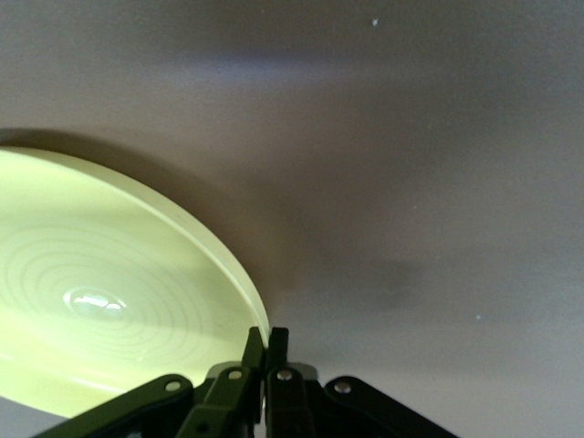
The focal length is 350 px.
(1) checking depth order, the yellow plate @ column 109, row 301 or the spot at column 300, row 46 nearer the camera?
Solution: spot at column 300, row 46
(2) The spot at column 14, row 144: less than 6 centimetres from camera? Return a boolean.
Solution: False
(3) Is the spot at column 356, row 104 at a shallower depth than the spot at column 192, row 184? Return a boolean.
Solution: True
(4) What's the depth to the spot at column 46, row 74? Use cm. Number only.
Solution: 11.1
